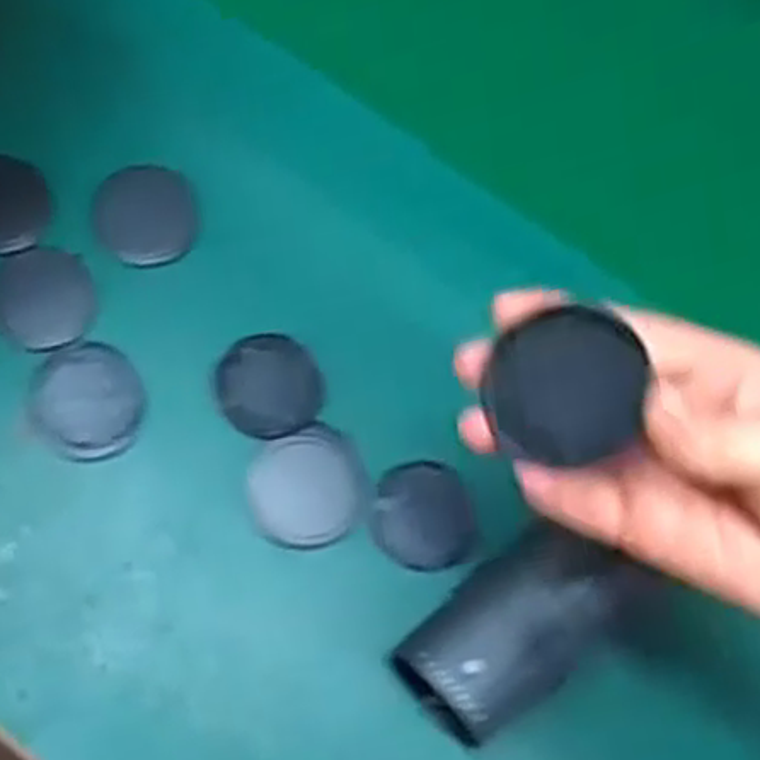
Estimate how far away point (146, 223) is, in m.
0.582
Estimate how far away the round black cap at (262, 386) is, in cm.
55.8
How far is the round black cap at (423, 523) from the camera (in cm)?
53.6
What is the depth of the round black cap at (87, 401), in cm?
55.6
